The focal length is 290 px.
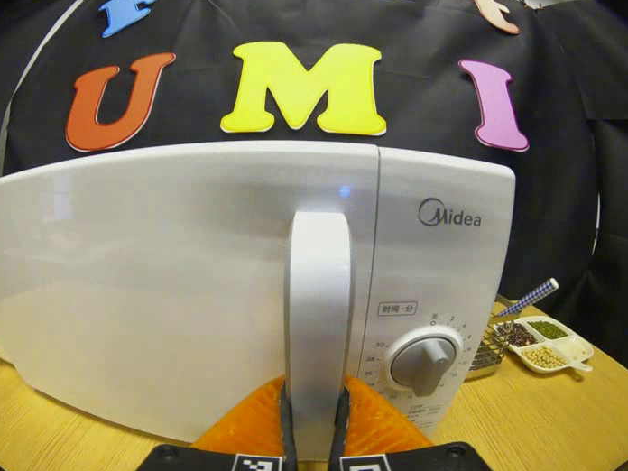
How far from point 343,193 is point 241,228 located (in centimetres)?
4.1

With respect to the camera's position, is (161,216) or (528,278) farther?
(528,278)

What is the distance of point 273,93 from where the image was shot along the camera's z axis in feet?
1.712

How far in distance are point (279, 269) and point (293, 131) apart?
48.9 cm

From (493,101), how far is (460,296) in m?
0.639

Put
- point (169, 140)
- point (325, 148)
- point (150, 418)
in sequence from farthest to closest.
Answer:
point (169, 140)
point (150, 418)
point (325, 148)

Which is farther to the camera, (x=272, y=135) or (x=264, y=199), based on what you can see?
(x=272, y=135)

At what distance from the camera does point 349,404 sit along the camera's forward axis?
0.313 feet

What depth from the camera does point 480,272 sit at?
112 mm

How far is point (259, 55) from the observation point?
512 millimetres

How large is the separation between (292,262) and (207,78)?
61.9 centimetres

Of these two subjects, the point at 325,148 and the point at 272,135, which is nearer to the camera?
the point at 325,148

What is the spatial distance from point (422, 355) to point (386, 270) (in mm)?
53

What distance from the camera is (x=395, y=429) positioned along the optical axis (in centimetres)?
7.7

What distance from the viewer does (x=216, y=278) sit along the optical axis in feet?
0.366

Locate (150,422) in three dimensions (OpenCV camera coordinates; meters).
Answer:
(-0.113, 0.140, 0.132)

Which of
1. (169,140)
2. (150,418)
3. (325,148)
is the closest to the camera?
(325,148)

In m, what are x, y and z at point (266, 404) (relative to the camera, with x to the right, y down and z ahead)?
(-0.019, 0.076, 0.096)

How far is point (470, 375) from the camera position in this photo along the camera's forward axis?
250mm

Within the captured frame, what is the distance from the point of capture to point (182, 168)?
10.2 cm

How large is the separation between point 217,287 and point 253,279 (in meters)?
0.016

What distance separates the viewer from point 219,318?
11.5cm

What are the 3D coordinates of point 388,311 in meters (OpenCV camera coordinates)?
(0.032, 0.037, 0.117)
